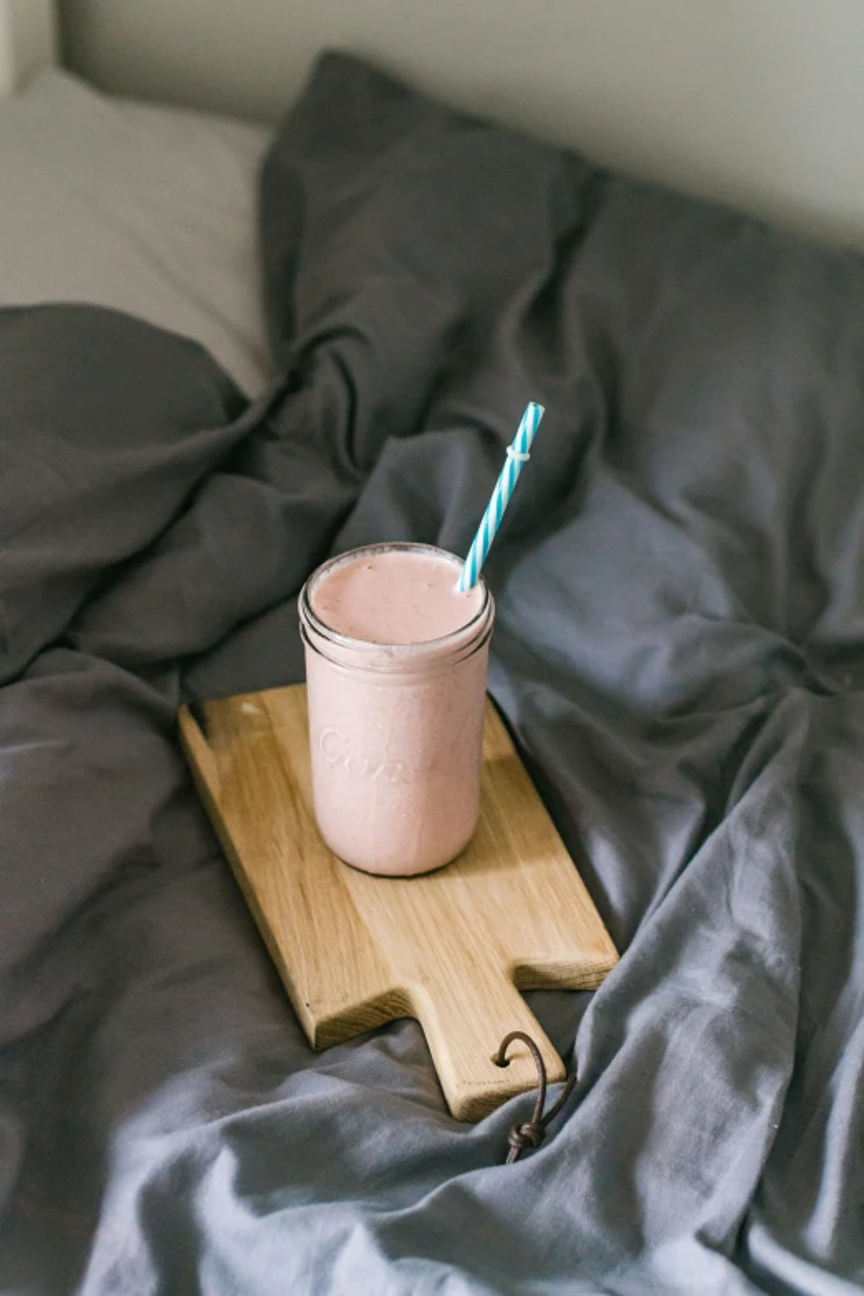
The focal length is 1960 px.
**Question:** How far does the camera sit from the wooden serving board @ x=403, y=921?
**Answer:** I'd estimate 0.897 meters.

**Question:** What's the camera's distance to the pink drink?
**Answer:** Roughly 0.873 meters.

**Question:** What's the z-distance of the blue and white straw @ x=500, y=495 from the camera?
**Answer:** It's roughly 0.853 meters from the lens.

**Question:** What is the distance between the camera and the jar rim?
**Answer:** Somewhere near 0.857 meters.

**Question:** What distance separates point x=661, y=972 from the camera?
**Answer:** It's 0.862 meters away.

